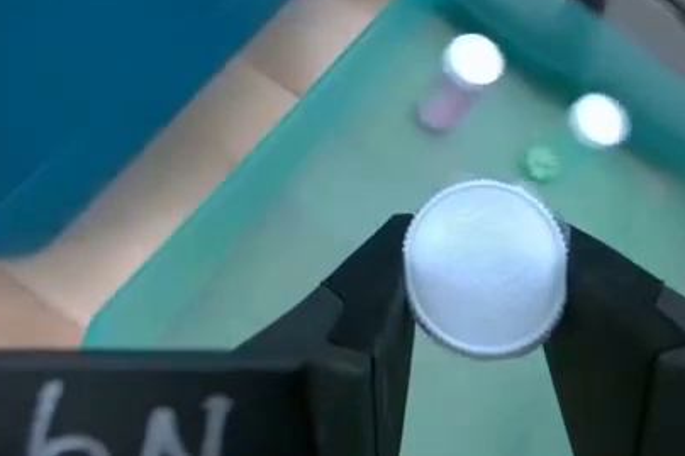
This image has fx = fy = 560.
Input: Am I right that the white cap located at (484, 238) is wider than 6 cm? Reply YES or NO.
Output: NO
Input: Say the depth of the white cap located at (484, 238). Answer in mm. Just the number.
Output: 83
